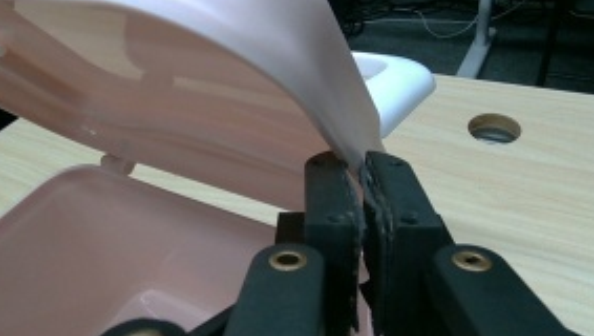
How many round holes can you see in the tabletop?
One hole
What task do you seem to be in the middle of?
I seem to be opening or closing the lid of a container.
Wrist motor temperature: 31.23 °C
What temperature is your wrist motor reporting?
31.23 °C
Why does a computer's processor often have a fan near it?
The fan moves heat away so the processor doesn't overheat.
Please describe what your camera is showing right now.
A black gripper is at the edge of a raised, pinkish lid on a plastic container, with a white object behind it on a light wooden table that has a round hole in it.
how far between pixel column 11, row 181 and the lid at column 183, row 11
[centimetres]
Approximately 50.3 centimeters.
